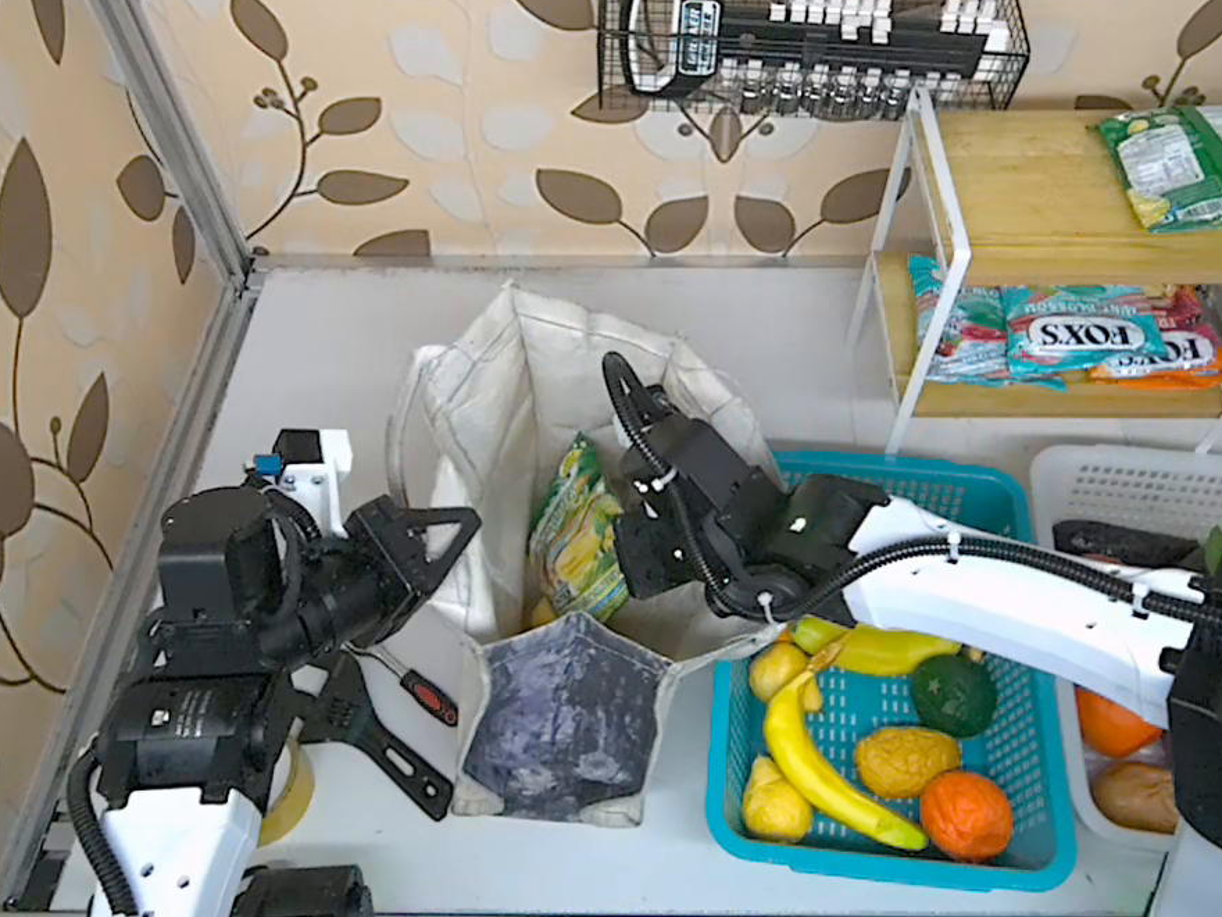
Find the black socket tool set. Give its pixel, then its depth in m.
(821, 52), 0.851 m
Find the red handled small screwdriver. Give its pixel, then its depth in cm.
(415, 685), 89.0 cm
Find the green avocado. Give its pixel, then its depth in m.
(954, 694), 0.831 m
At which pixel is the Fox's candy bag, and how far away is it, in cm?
(1067, 336), 88.2 cm
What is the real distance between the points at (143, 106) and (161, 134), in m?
0.040
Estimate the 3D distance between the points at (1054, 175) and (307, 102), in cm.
75.6
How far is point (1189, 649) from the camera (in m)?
0.480
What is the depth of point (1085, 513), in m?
0.978
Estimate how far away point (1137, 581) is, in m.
0.502
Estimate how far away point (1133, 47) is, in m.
1.042
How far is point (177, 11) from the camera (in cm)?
101.3
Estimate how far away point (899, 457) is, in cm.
93.8
